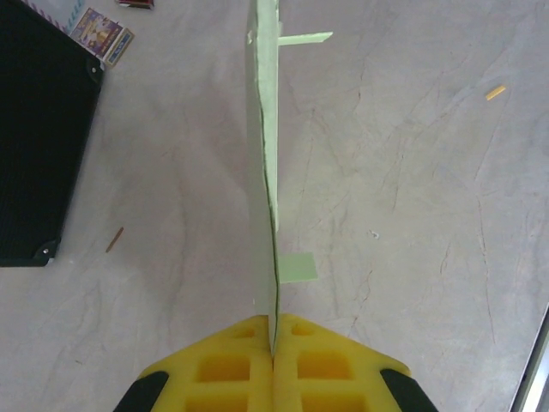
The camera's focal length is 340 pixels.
> how far apart the spot at pixel (139, 292) and the spot at pixel (18, 255)
(Unit: centimeters) Digits only.
14.9
> Of the spot at pixel (475, 136) and the spot at pixel (18, 255), is the latter farther from the camera? Answer yes or no.
yes
> Is the spot at pixel (494, 237) more in the foreground than the spot at pixel (139, 292)? Answer yes or no.
yes
> Along the viewing direction, how far away is the spot at pixel (251, 270) (centimeters)? Digits only.
38.4
> What distance separates the spot at pixel (218, 261) from the spot at pixel (190, 81) (centimeters)? Digits only.
24.4
> Could you work out the distance between the spot at pixel (494, 237) and the spot at pixel (251, 270) (centimeters)? Digits only.
25.0
> What distance separates the spot at pixel (190, 81) from the camera (centimeters)? Digits only.
45.2
